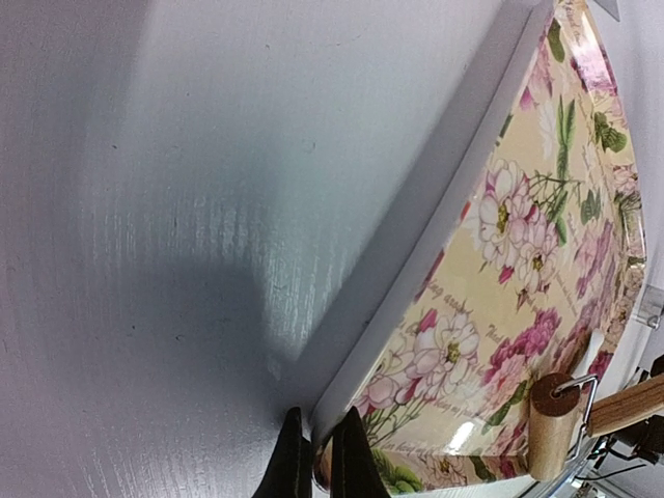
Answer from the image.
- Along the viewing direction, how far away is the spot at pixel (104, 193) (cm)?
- The camera is 6.0 centimeters from the spot at pixel (104, 193).
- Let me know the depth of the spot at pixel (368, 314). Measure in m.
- Approximately 0.097 meters.
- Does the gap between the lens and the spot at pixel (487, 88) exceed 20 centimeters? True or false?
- false
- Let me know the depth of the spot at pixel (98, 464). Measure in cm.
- The spot at pixel (98, 464) sits about 6.9 centimeters away.
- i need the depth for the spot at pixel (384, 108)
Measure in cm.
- 8.5 centimeters.
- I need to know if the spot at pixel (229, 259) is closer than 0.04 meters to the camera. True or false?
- false
